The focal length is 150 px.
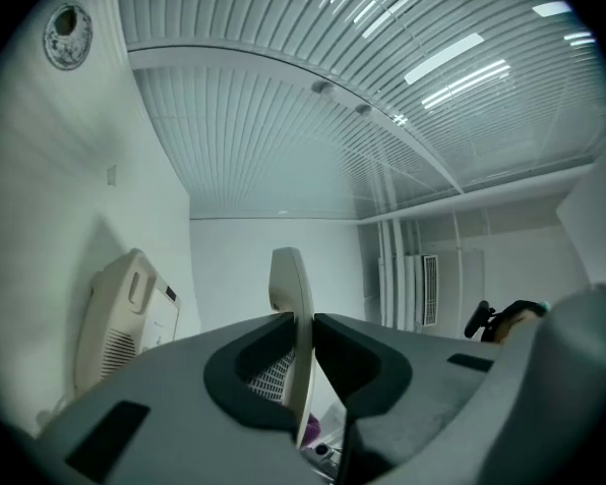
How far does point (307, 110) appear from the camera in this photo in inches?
11.33

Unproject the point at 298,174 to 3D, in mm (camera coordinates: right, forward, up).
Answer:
(-20, 615, 288)

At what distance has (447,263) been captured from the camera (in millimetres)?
1544

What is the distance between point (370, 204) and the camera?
1.218 meters

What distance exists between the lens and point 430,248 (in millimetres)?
1749

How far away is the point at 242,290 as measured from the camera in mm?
1221

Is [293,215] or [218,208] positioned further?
[293,215]

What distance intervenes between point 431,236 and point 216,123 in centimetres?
244.3

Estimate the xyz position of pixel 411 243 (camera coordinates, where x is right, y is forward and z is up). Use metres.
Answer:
(1.494, 1.864, -0.022)

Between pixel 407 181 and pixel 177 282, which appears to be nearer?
pixel 177 282

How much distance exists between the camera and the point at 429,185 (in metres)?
0.790

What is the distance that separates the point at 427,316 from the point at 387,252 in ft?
3.130

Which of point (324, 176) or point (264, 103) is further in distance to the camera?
point (324, 176)

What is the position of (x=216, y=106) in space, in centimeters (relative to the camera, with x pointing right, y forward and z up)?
(-18.9, 23.7, 29.1)

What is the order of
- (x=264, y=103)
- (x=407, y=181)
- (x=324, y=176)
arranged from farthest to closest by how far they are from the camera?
(x=407, y=181), (x=324, y=176), (x=264, y=103)

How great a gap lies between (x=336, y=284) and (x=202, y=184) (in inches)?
62.34

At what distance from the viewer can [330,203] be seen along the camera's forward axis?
1112 mm

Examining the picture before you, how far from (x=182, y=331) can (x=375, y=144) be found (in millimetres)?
859

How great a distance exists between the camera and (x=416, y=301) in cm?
159.8

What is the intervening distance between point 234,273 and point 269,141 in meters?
1.068

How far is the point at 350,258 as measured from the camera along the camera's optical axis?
1.834 m

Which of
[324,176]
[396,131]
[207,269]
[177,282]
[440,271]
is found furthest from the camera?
[440,271]

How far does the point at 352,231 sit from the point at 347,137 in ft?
5.049
